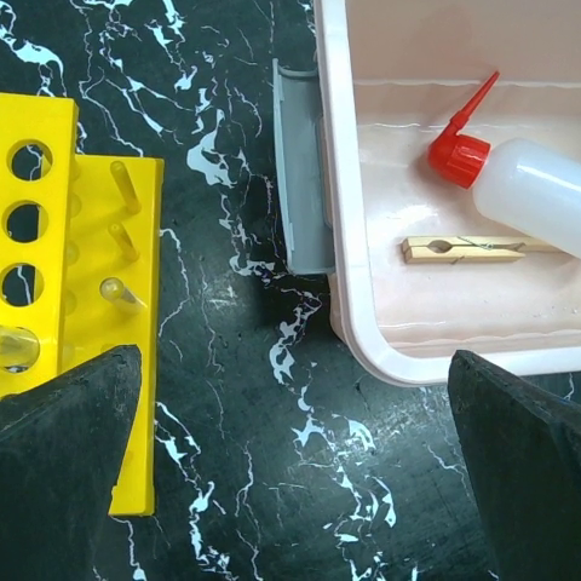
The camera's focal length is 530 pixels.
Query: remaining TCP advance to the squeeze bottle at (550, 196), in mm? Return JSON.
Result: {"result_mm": 192}
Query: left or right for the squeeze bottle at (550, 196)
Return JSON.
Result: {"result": "right"}
